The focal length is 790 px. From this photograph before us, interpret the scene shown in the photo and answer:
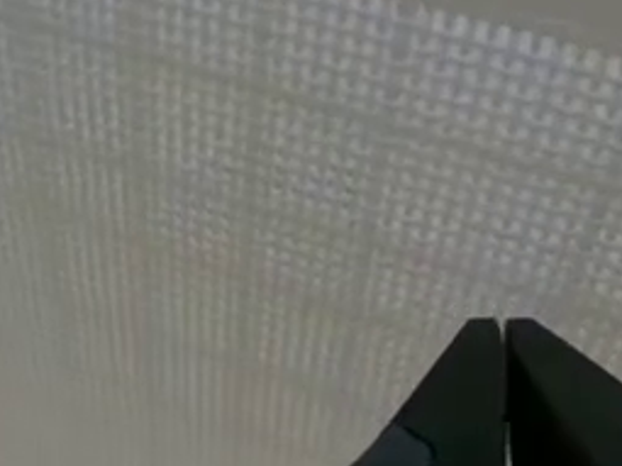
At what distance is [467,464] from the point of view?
65 millimetres

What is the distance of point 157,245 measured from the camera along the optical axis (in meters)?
0.19

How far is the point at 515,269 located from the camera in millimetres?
152

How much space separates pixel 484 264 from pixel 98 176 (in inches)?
3.53

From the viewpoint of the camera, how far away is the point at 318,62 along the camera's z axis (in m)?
0.15

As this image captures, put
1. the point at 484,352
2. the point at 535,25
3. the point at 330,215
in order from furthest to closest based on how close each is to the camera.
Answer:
the point at 330,215 → the point at 535,25 → the point at 484,352

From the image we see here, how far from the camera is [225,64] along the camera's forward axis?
0.513 ft

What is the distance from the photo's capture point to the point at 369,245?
0.16 metres

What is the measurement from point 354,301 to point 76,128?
2.83 inches

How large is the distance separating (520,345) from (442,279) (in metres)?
0.07

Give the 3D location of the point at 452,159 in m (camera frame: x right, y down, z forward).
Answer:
(0.027, -0.014, 0.145)

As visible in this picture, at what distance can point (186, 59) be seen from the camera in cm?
15.9

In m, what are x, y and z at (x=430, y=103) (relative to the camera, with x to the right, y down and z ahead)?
(0.022, -0.023, 0.141)

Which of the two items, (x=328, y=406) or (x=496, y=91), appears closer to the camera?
(x=496, y=91)

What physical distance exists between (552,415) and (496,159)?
7.4 centimetres

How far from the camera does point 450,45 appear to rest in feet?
0.44

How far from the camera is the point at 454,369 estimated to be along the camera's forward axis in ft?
0.28

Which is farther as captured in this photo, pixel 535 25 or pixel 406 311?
pixel 406 311

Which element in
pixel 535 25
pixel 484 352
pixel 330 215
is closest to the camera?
pixel 484 352

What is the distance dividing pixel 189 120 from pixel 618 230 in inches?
3.48

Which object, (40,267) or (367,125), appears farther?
(40,267)

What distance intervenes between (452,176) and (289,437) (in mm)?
91

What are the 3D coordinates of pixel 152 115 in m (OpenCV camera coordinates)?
(-0.032, -0.025, 0.170)
